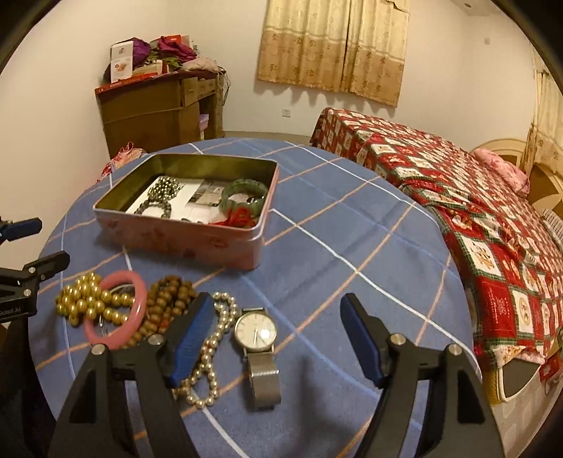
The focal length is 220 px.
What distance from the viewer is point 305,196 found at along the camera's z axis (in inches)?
12.13

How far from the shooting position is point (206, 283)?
7.38 inches

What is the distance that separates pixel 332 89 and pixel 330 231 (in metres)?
2.190

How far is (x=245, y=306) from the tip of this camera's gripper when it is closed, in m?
0.055

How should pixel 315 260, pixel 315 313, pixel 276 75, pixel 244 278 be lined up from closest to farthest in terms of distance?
1. pixel 315 313
2. pixel 244 278
3. pixel 315 260
4. pixel 276 75

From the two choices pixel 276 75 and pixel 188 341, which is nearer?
pixel 188 341

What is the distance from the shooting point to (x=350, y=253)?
229 millimetres

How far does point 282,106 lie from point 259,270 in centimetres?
228.8

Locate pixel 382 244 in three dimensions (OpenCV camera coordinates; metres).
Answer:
(0.131, 0.005, 0.240)

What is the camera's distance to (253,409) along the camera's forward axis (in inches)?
4.38

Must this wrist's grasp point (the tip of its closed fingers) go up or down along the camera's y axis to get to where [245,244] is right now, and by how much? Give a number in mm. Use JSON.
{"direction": "up", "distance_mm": 33}

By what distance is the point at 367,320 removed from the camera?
0.081 metres

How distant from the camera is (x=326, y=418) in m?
0.106

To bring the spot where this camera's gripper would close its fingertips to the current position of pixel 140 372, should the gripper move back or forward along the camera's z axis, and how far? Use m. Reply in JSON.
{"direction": "back", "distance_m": 0.078}

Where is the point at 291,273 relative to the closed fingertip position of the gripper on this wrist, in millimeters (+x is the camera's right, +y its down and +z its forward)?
(15, -5, 75)

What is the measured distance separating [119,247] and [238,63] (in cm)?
227.4

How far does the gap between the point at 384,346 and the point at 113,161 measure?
51.95 inches

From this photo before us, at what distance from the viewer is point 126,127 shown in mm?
955

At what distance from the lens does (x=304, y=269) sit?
20.9 centimetres

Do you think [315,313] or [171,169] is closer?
[315,313]

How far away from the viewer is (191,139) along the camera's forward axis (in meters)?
1.231

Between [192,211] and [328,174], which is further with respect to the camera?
[328,174]

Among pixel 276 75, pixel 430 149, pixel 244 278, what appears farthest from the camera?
pixel 276 75

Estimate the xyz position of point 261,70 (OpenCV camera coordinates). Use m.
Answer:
(-0.129, -1.662, 1.628)

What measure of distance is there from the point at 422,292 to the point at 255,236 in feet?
0.599

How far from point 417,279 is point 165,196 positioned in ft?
1.101

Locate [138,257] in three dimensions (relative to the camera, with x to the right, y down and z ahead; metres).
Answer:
(-0.146, 0.019, 0.198)
